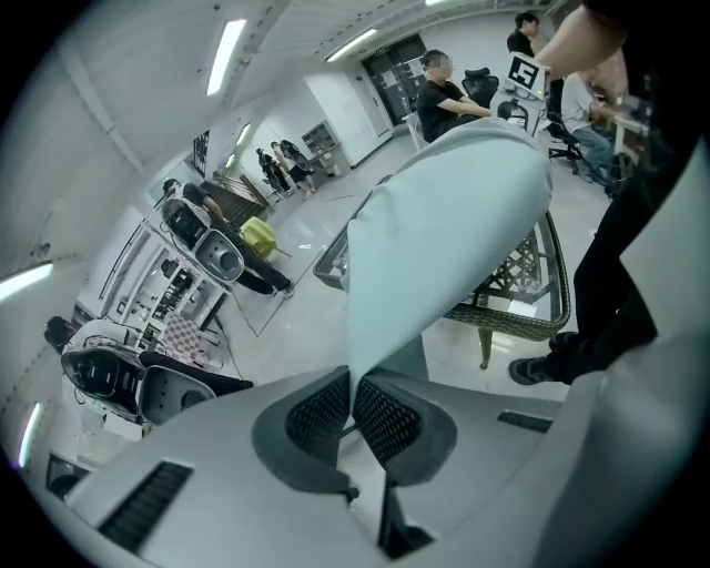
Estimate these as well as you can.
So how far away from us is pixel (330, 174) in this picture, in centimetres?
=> 387.6 centimetres
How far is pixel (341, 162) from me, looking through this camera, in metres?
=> 3.383 metres
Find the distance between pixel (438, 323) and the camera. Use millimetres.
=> 869 millimetres
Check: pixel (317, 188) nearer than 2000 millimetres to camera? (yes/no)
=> No
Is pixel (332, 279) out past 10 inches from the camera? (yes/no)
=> Yes
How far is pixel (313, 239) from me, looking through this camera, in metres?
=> 2.234 metres
